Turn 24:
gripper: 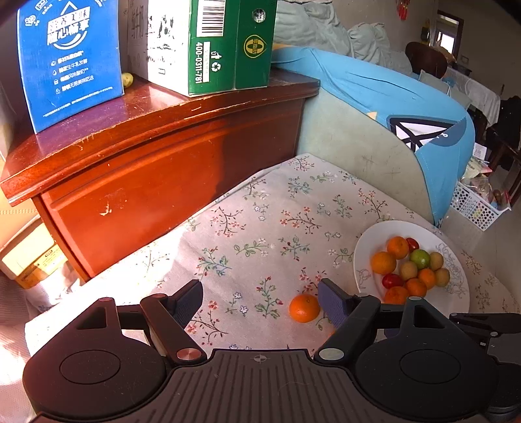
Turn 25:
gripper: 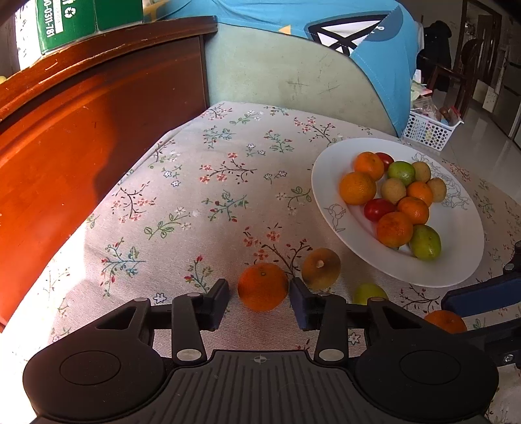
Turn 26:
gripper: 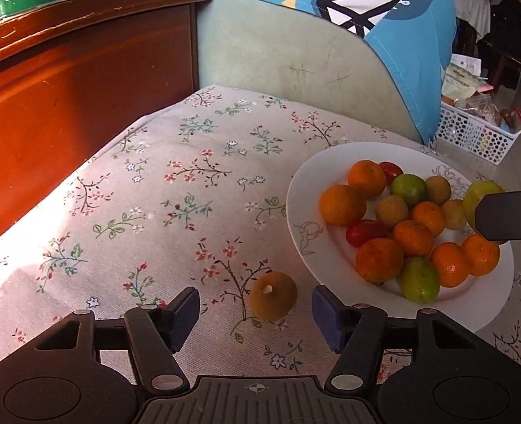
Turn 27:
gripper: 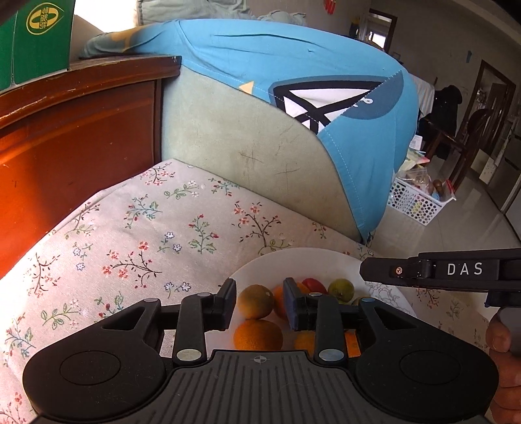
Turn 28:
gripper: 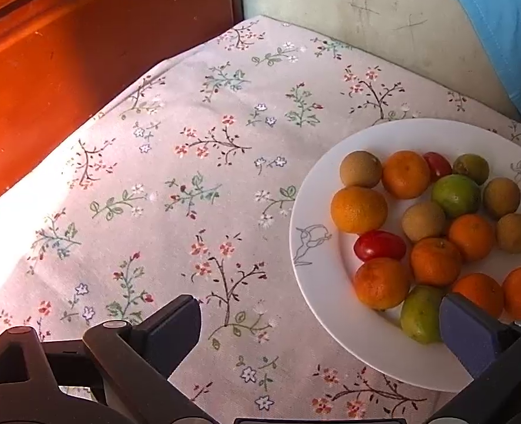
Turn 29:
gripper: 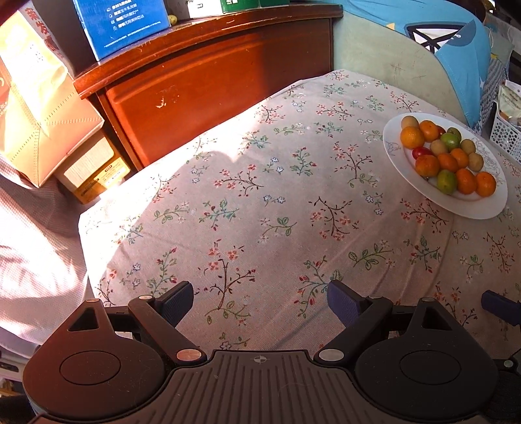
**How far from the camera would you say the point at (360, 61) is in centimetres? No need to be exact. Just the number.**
39

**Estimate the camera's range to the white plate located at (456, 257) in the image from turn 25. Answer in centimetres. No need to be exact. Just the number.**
17

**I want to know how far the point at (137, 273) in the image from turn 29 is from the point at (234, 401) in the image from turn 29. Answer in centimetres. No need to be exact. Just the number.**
21

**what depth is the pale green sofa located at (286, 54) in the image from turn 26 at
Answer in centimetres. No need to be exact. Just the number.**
34

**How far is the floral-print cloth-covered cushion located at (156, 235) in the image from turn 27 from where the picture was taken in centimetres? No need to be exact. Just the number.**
24

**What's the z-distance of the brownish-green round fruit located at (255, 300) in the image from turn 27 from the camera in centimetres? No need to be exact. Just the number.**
17

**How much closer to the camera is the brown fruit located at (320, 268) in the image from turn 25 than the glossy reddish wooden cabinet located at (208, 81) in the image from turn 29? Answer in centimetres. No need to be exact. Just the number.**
16

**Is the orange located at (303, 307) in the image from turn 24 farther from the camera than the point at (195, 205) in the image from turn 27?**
No

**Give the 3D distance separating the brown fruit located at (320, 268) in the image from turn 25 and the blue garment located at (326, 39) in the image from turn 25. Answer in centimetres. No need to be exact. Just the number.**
29

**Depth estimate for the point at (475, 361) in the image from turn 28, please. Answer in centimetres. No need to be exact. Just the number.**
10

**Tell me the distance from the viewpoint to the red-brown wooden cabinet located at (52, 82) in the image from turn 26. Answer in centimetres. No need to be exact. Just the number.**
21

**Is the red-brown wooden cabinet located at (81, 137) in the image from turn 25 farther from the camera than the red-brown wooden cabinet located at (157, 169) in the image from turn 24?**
No

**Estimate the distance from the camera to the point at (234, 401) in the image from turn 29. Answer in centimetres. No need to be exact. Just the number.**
4

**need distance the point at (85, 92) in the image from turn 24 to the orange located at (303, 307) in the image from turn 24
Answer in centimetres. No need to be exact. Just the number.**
36

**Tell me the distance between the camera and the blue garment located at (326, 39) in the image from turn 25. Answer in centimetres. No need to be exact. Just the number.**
25

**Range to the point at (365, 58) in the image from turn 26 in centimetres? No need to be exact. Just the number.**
30

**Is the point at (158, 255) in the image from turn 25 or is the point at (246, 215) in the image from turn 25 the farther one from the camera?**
point at (246, 215) in the image from turn 25

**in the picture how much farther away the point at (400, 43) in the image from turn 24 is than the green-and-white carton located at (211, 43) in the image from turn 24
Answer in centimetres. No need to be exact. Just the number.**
108

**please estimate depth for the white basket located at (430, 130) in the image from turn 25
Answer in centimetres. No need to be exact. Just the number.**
92

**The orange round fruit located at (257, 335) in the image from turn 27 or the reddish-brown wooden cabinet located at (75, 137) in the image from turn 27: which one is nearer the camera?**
orange round fruit

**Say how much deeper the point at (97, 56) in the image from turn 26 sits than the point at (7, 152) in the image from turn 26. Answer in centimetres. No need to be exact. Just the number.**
5

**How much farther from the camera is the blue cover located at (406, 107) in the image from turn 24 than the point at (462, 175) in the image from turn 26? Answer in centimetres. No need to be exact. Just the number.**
4

